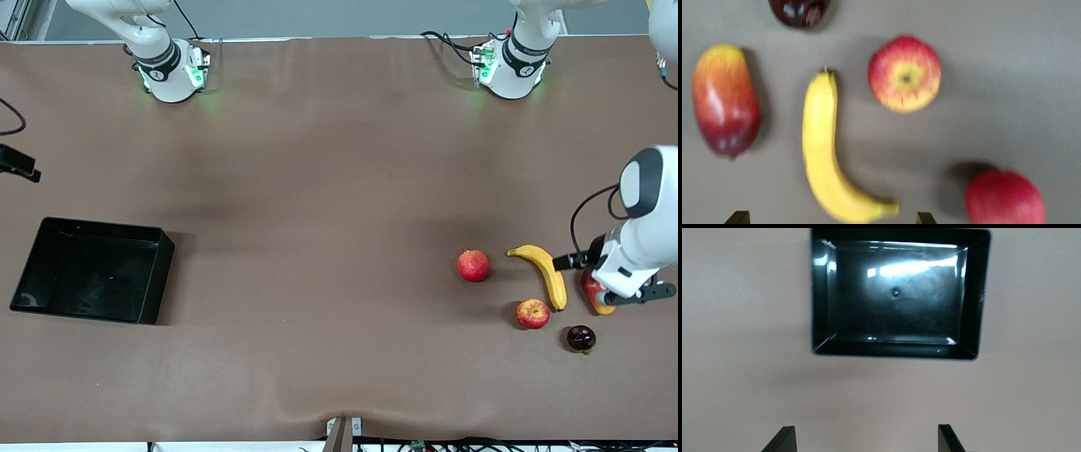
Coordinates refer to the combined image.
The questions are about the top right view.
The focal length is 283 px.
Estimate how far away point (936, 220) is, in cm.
35.6
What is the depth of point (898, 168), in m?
0.344
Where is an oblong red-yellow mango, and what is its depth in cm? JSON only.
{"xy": [726, 99], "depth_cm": 28.3}
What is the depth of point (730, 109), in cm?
28.5
